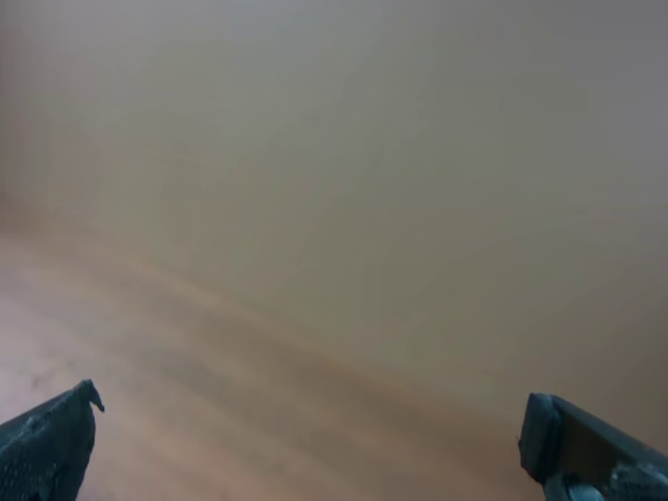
**Question:** I need to know if the point at (176,216) is closer than 100 cm to the camera.
**Answer:** yes

**Question:** farther from camera: the point at (206,259) than the point at (432,157)?
**Answer:** yes

**Question:** Give the depth of the point at (379,245) relative to the camera. Use cm. Just the number.
**Answer:** 63.4

**Question:** Which is more close to camera, the point at (640,416) or the point at (9,61)?
**Answer:** point at (640,416)

**Question:** Is the point at (145,351) more distant from the camera than 100 cm?
**Answer:** no

